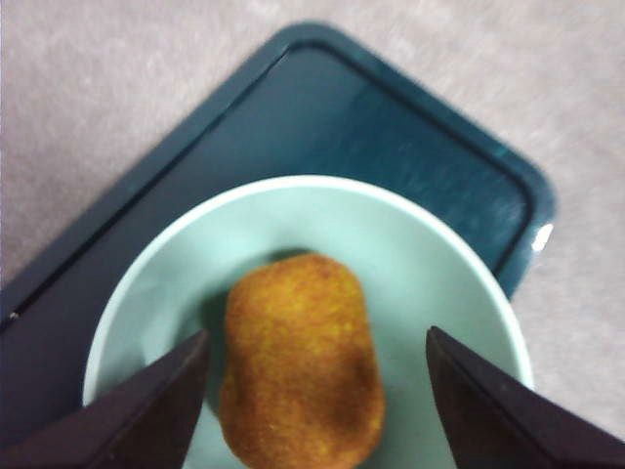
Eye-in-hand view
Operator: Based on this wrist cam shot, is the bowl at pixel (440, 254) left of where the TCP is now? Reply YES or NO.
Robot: NO.
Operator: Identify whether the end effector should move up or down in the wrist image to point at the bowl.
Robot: Up.
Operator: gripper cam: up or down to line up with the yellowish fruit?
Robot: Down.
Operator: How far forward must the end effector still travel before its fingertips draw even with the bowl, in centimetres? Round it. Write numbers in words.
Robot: Three centimetres.
